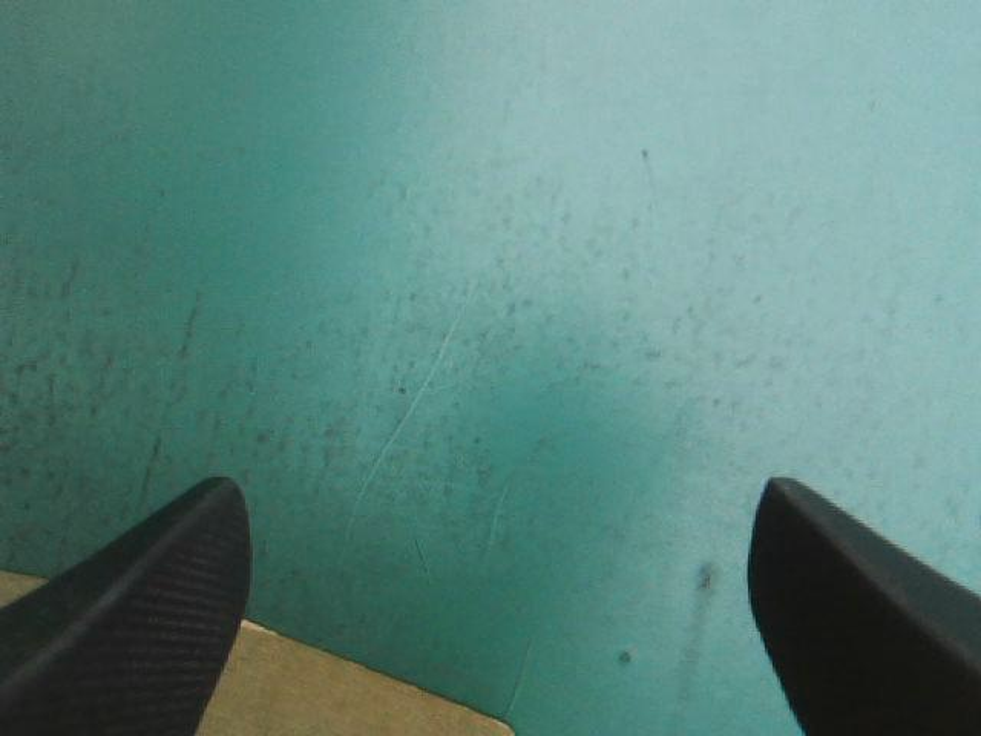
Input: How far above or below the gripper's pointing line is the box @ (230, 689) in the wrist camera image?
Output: down by 13.3 cm
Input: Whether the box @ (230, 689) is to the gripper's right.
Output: no
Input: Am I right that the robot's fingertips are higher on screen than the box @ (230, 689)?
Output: yes
